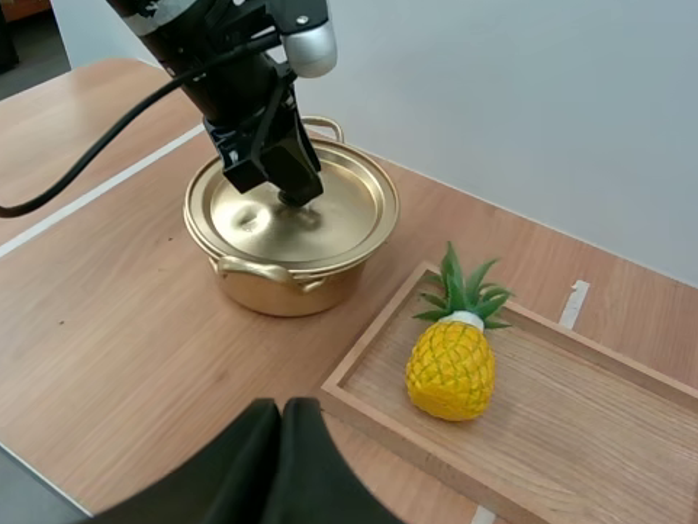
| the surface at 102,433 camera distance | 37.7 centimeters |
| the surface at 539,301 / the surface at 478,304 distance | 10.8 centimeters |
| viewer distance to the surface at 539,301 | 50.2 centimeters |
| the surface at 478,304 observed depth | 42.3 centimeters |
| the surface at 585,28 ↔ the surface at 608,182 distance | 14.1 centimeters |
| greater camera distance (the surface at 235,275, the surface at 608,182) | The surface at 608,182 |
